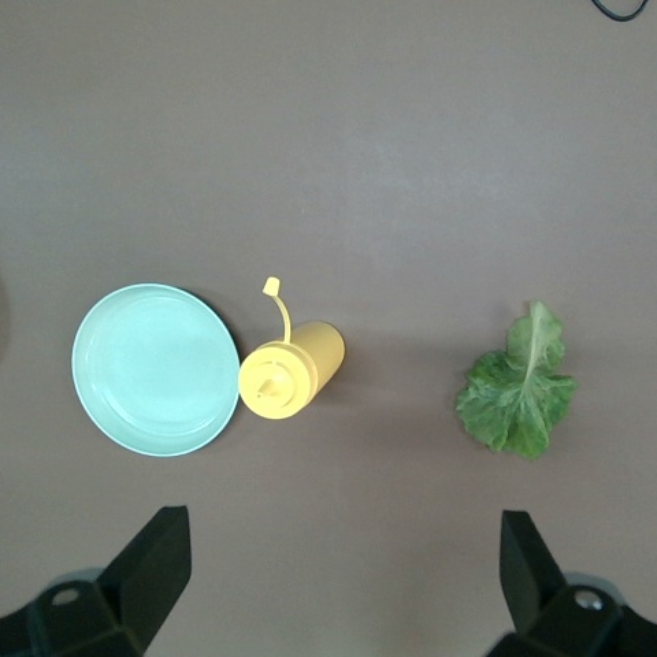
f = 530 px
1. During a right-to-left gripper sweep in the camera's view, is the lettuce at (519, 394) reached before or after the gripper's present spot? Format: JSON
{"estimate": "before"}
2. Suppose the bottle at (292, 372) is to be moved into the lettuce at (519, 394)'s column of the photo. Is the needed shift toward the left? Format: JSON
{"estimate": "no"}
